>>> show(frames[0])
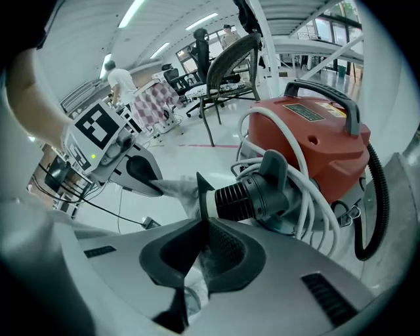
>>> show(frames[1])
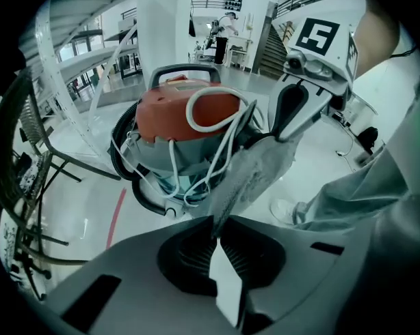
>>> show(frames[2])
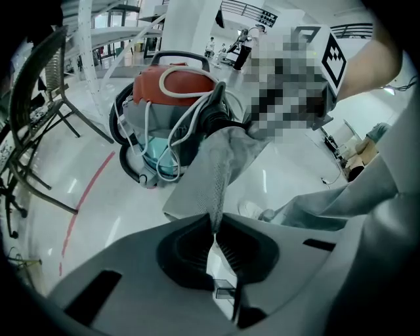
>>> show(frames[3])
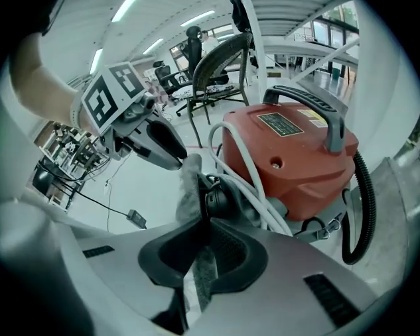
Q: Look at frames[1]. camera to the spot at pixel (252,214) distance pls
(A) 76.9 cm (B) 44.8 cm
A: B
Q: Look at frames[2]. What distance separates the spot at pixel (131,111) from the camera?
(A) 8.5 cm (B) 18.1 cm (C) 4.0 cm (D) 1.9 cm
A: B
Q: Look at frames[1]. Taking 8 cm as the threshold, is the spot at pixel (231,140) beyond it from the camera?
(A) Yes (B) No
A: A
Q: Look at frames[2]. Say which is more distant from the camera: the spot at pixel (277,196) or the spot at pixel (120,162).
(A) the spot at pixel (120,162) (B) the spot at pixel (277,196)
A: B
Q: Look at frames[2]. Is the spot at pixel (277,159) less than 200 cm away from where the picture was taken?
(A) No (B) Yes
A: B
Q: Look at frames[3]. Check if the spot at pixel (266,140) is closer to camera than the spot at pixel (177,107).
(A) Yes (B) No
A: A
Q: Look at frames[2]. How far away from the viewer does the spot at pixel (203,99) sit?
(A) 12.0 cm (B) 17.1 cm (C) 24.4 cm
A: B
